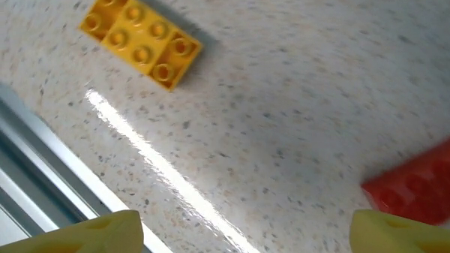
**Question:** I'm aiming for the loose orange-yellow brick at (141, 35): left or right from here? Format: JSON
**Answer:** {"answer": "left"}

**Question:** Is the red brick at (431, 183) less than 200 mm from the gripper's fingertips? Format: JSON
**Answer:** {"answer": true}

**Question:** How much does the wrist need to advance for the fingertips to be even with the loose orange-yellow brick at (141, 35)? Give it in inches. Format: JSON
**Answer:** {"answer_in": 3.6}

